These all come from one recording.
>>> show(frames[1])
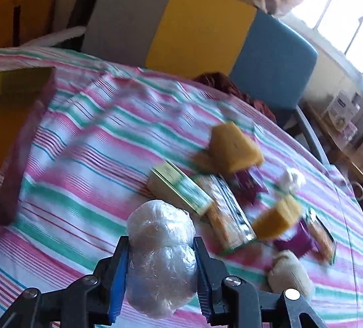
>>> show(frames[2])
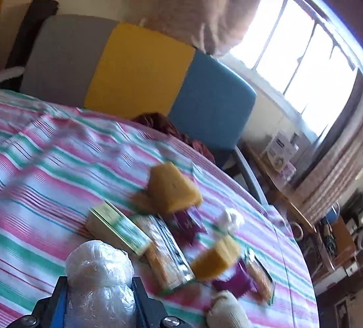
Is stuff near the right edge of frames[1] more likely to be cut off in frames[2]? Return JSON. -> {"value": "no"}
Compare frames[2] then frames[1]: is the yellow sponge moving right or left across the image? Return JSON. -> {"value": "right"}
